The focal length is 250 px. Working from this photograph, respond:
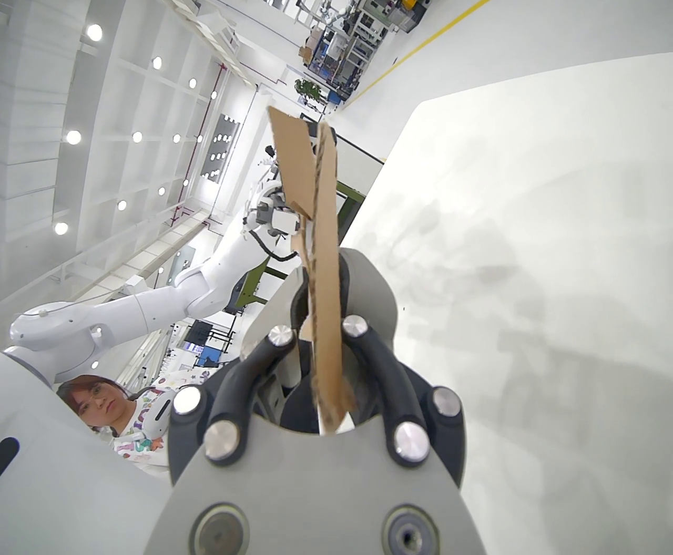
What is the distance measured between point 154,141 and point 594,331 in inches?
274.71

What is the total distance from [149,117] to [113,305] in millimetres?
6153

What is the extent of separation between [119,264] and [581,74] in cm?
735.9

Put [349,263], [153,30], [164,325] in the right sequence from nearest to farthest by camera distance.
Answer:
[349,263], [164,325], [153,30]

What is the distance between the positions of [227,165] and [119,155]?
2351 millimetres

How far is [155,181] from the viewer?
5.831m

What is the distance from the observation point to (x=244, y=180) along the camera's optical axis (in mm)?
6436

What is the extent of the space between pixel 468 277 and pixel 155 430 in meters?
1.028

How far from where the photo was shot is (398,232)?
0.449 meters

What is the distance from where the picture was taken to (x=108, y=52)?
3317mm

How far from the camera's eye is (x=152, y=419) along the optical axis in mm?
794

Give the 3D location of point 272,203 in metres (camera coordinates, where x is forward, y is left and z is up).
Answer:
(0.302, 0.068, 0.077)

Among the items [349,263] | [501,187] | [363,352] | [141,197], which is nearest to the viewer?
[363,352]

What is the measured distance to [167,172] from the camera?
19.850 feet

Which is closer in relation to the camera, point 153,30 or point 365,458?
point 365,458

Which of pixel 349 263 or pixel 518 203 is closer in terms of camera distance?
pixel 349 263

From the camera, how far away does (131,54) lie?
12.181ft

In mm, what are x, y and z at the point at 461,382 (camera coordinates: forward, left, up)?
(229, -125, -109)

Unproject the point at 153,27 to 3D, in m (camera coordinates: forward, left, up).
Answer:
(3.784, 2.915, 4.008)

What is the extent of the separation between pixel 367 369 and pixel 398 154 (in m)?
0.610

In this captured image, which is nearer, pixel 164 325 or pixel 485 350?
pixel 485 350

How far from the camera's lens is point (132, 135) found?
4593mm

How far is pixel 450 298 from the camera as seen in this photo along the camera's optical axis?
281mm
